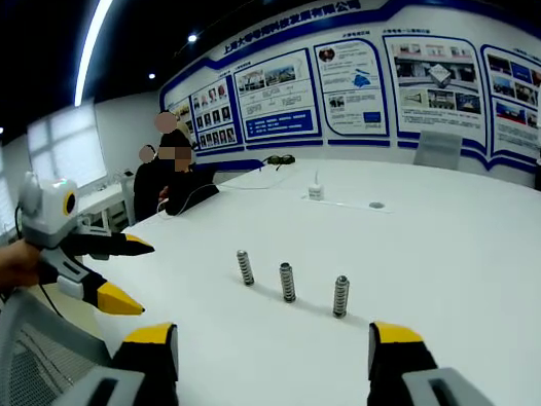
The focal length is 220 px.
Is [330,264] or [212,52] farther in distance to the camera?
[212,52]

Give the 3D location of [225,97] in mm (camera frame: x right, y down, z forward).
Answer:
(-670, -1609, 2942)

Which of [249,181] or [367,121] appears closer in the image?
[249,181]

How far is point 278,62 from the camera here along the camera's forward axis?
7.309ft

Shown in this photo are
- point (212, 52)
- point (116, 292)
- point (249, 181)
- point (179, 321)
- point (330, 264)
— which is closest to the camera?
point (116, 292)

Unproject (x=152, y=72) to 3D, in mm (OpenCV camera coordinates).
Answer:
(-2317, -2662, 3257)

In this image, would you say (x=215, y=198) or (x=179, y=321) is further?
(x=215, y=198)

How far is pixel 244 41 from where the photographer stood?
2.35 meters

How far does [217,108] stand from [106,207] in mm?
2281

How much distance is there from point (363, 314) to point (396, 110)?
211.7 centimetres

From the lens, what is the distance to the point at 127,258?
0.45 m

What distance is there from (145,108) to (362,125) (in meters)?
4.42

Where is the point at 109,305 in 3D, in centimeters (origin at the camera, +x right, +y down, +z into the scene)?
(-14.8, 8.8, 13.9)

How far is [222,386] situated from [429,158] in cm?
184.2

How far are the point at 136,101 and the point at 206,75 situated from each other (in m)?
2.06

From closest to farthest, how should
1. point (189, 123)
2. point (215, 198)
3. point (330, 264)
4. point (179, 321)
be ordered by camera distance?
1. point (179, 321)
2. point (330, 264)
3. point (215, 198)
4. point (189, 123)

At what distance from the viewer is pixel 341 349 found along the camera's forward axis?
179mm

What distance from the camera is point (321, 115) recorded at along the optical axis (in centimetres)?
222.7

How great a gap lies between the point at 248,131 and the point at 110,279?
2858 millimetres

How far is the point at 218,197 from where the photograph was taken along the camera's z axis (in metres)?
0.78

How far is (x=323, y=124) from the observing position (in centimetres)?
226.4

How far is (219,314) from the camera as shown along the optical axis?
258 millimetres

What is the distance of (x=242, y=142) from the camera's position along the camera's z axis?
312.0 cm
